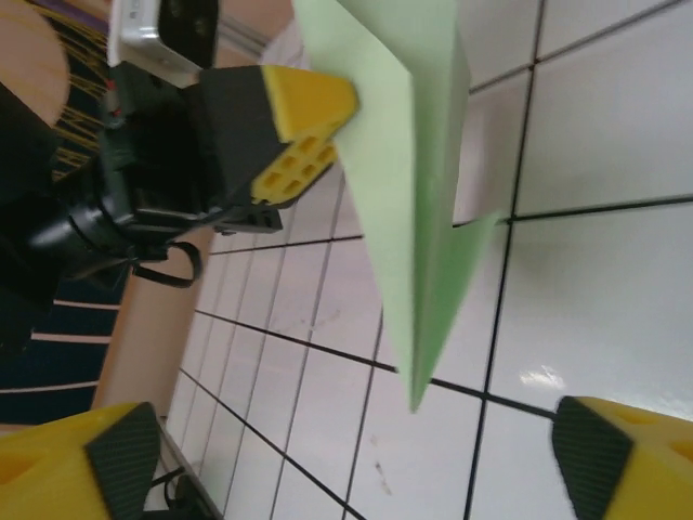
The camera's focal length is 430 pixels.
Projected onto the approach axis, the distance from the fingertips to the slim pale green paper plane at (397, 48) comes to 0.134 m.
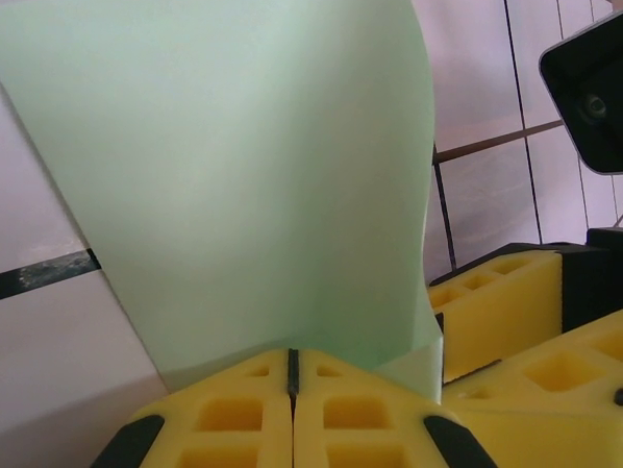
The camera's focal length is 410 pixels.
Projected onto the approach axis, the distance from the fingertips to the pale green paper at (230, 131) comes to 0.021 m.
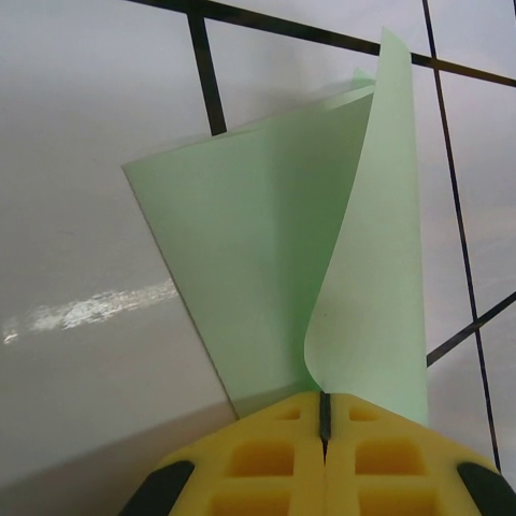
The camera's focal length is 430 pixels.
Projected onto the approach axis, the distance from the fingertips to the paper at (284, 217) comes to 0.023 m.
